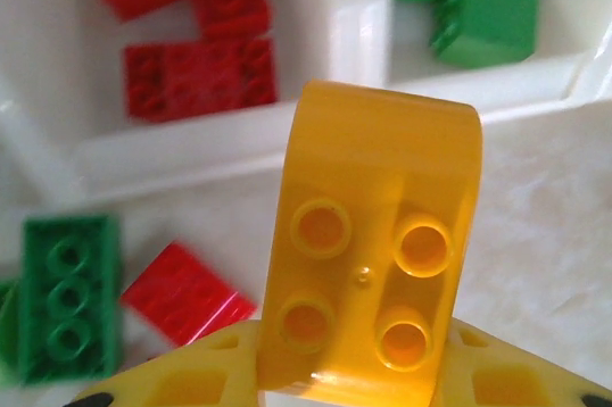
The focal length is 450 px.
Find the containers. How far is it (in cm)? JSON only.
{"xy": [251, 138], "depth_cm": 17.6}
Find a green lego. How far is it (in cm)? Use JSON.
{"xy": [69, 295], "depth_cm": 17.5}
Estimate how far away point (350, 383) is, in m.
0.074
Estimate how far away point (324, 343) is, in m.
0.074
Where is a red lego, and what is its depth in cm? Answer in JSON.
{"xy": [189, 292], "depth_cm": 18.2}
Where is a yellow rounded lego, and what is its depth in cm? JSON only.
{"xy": [371, 249], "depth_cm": 7.2}
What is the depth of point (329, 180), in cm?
7.2
